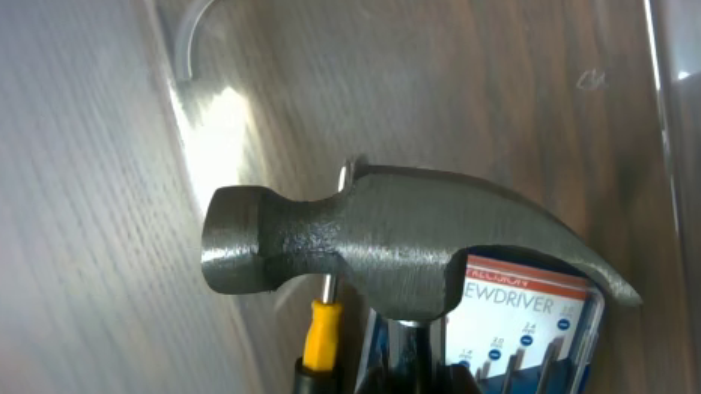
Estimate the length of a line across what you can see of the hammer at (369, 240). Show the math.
Physical size ≈ 7.1 cm
Edges: (205, 222), (612, 267)
Apparent size = sqrt((612 - 205)^2 + (267 - 222)^2) = 409 px
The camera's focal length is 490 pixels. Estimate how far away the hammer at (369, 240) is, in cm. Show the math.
Distance = focal length * physical size / apparent size = 490 * 7.1 / 409 = 8.5 cm
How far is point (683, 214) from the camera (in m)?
0.16
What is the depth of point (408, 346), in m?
0.09
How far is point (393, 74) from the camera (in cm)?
16.1
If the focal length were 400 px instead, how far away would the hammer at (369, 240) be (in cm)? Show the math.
Distance = focal length * physical size / apparent size = 400 * 7.1 / 409 = 6.9 cm
